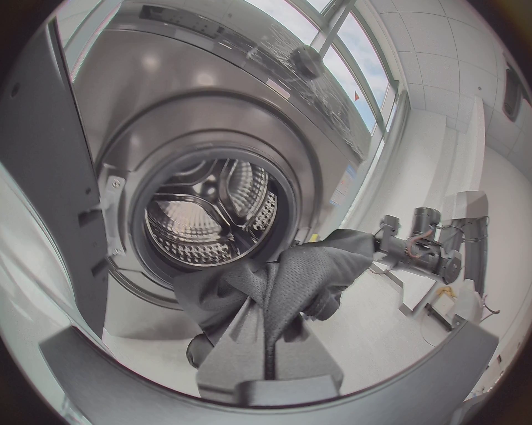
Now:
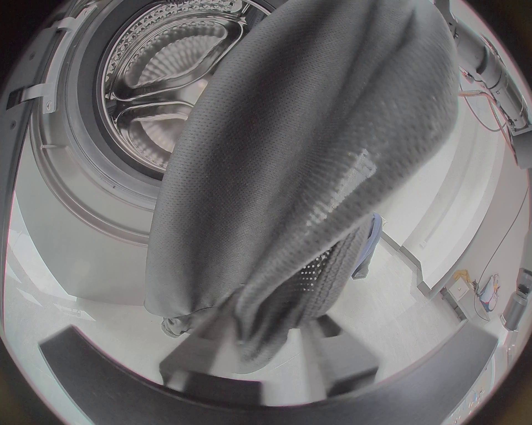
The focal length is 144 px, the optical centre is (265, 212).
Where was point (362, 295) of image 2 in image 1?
[337, 323]
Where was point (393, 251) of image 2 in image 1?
[378, 277]
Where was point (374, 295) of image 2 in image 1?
[349, 322]
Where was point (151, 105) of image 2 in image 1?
[167, 194]
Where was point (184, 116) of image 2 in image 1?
[193, 203]
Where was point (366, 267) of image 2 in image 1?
[337, 301]
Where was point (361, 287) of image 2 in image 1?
[337, 316]
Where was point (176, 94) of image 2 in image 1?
[187, 188]
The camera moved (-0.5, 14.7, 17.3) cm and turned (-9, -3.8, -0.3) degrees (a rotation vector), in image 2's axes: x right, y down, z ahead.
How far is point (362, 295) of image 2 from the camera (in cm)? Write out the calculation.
In image 1: (337, 323)
Lens distortion: too large to triangulate
Depth by eye: about 55.9 cm
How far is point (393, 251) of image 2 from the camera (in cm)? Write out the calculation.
In image 1: (378, 277)
Lens distortion: too large to triangulate
Depth by eye: about 157.2 cm
